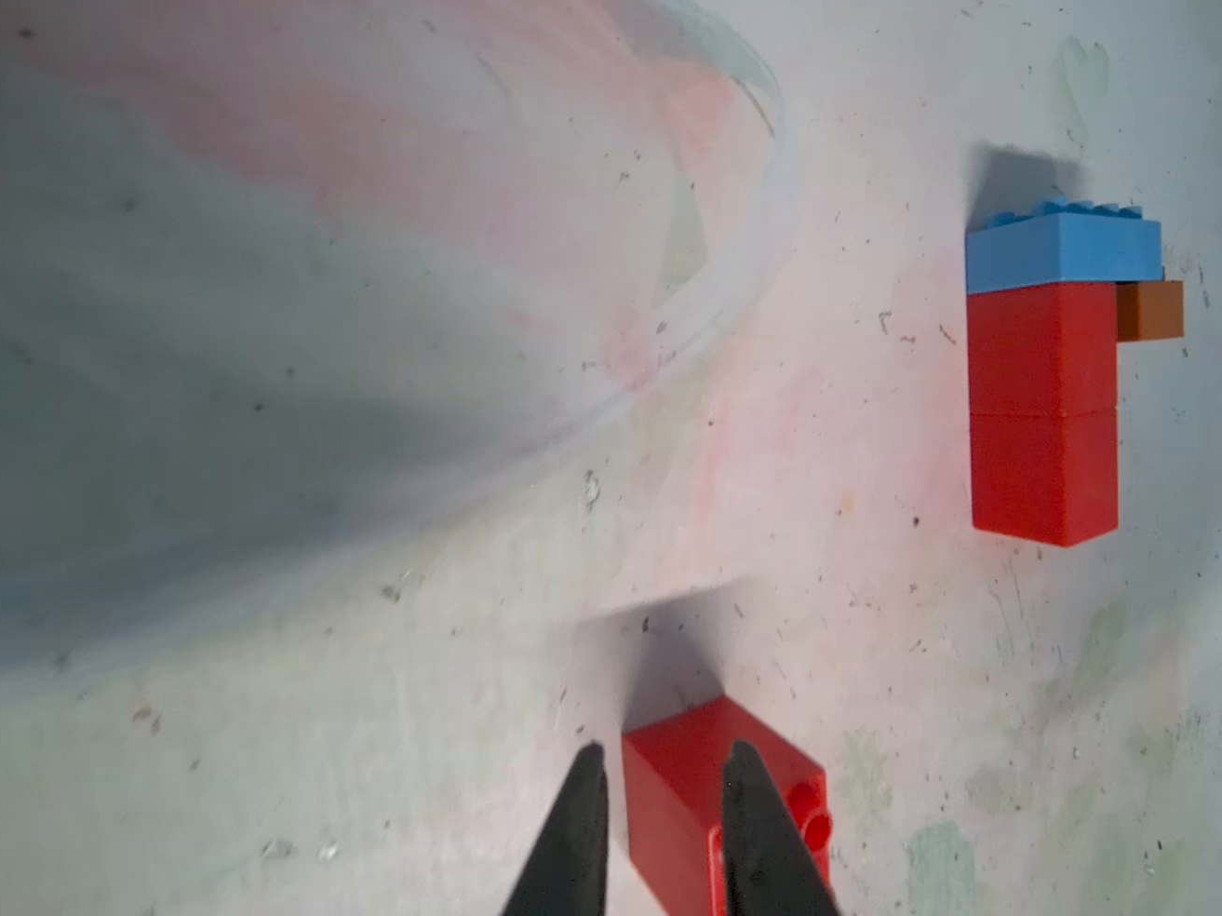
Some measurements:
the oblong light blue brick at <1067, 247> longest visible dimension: 6.7 cm
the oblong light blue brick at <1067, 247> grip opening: 1.9 cm
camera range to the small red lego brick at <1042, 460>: 19.6 cm
